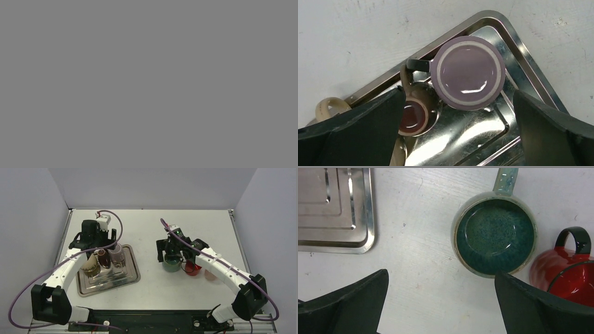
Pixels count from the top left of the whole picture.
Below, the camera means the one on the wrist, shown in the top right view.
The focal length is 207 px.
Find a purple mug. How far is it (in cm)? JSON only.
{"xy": [470, 72], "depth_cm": 22.3}
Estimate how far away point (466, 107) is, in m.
0.224
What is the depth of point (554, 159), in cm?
8.0
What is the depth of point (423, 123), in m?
0.219
